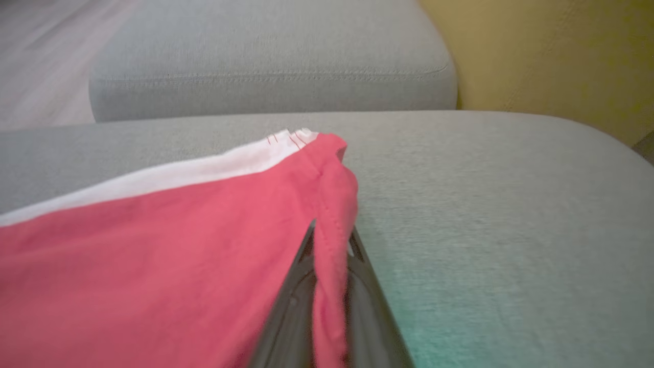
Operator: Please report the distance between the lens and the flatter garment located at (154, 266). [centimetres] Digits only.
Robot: 12.9
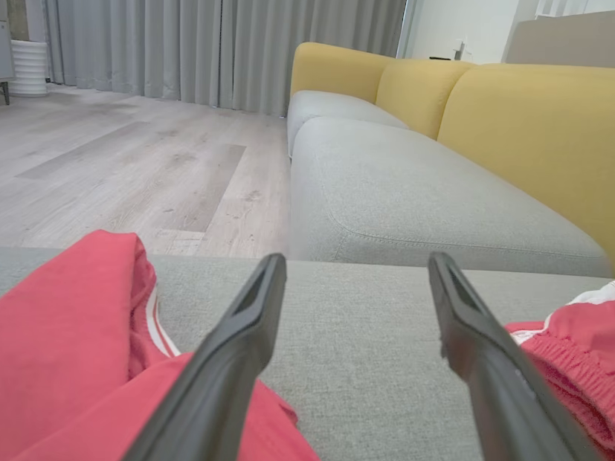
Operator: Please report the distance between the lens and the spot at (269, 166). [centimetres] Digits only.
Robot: 191.3
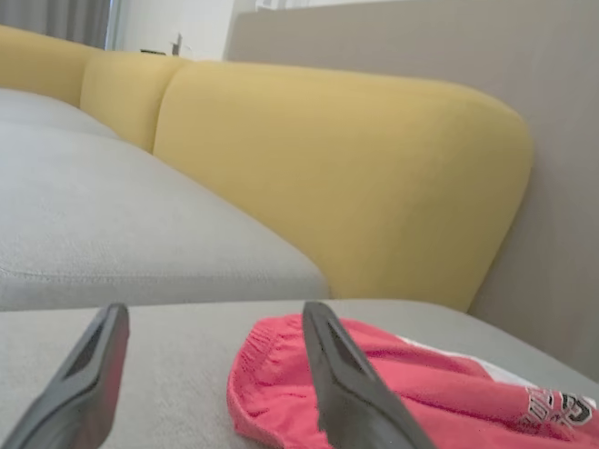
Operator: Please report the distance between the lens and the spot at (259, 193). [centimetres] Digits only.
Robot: 102.2
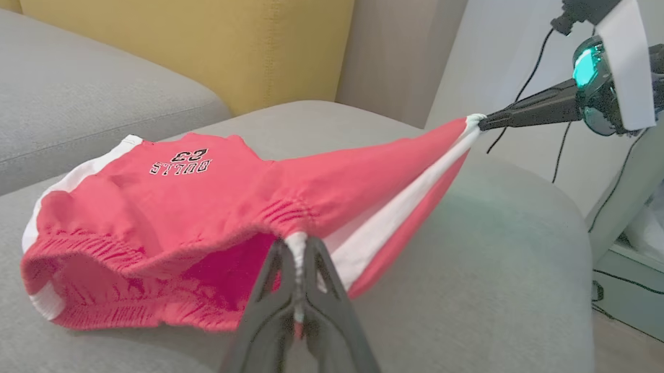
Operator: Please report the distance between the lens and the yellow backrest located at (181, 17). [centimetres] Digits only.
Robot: 74.6
